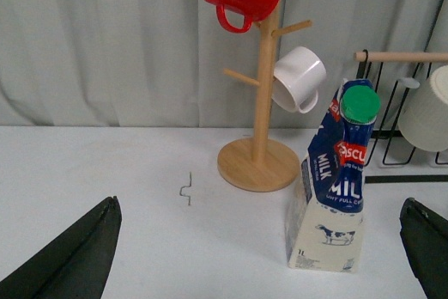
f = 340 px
Is the sign of range_to(the cup) minus range_to(the green cap seen at (x=359, y=100)) negative or positive?
1. negative
2. positive
2.
Would the NumPy slice img[:, img.shape[1] // 2:] include the cup?
1. yes
2. no
1.
Could the gripper sweep through the whole left half of the photo and hit the cup?
1. no
2. yes
1.
Gust hitting the green cap seen at (x=359, y=100) on its outward-facing side: would it move left or right in the photo?
1. right
2. left
2.
Which would need the smaller protective sleeve, the green cap seen at (x=359, y=100) or the cup?
1. the cup
2. the green cap
2.
If the camera faces along -z, as in OpenGL, which would have the smaller z coordinate, the cup or the green cap seen at (x=359, y=100)?
1. the green cap
2. the cup
2.
